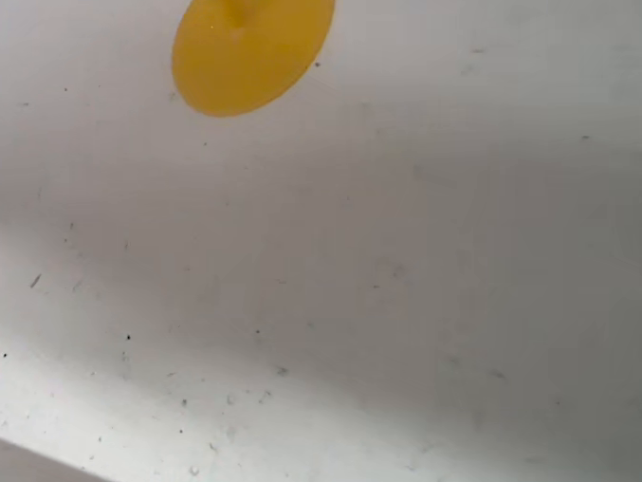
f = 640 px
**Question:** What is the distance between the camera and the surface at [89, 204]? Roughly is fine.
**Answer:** Looks like 30 centimeters.

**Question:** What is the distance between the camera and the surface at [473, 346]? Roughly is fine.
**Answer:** Looks like 22 centimeters.

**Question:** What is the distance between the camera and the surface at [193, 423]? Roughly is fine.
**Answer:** Looks like 24 centimeters.

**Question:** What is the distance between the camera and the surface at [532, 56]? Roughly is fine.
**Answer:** Looks like 25 centimeters.

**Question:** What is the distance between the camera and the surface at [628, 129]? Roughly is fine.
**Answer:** Looks like 23 centimeters.

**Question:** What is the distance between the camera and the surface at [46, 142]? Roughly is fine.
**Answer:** Looks like 32 centimeters.

